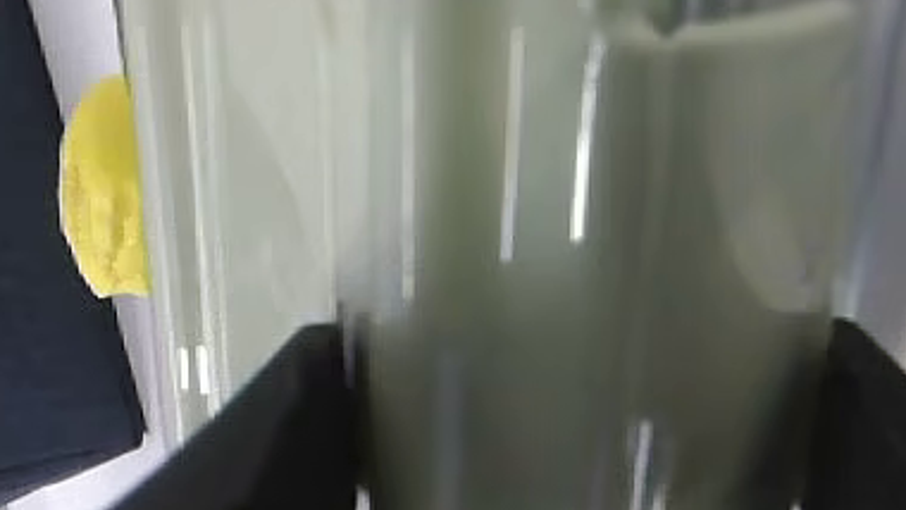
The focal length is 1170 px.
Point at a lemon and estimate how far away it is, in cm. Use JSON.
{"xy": [103, 196], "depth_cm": 26.8}
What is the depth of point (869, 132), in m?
0.132
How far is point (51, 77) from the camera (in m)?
0.451
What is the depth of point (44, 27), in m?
0.443
